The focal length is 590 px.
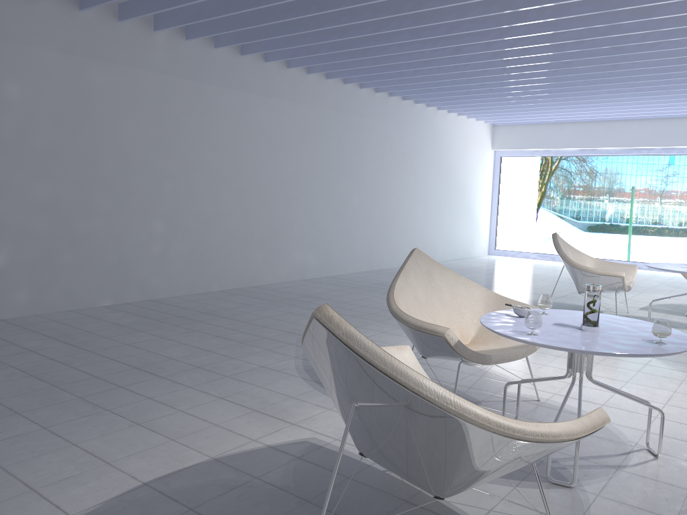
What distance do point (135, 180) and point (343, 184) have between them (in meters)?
3.04

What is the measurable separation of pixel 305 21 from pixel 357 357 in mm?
4368

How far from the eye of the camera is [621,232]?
11570mm

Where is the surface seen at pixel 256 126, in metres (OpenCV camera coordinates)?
(-0.95, -1.43, 6.47)

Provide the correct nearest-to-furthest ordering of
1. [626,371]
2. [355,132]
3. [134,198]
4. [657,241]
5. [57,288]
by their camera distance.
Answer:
1. [626,371]
2. [57,288]
3. [134,198]
4. [355,132]
5. [657,241]

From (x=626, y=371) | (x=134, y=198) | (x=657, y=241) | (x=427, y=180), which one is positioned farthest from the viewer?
(x=657, y=241)

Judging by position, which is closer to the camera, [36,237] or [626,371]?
[626,371]

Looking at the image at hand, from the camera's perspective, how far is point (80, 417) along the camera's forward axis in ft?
8.83

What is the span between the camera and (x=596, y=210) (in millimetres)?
11834

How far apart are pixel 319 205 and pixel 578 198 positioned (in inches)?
270

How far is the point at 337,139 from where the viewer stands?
7580 millimetres

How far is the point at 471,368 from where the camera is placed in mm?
3708

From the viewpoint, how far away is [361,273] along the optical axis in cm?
802

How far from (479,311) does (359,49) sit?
3.73 m

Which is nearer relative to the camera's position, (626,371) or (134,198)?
(626,371)

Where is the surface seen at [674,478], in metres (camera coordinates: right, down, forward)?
(1.28, 0.86, 2.30)

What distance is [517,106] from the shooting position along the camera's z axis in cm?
906

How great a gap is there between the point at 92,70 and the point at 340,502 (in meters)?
4.32

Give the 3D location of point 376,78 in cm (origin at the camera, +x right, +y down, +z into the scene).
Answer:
(41, -219, 727)

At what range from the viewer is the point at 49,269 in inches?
190

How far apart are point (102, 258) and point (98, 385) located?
2.31 m

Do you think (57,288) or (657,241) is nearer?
(57,288)

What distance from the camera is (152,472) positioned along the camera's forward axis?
7.20 feet
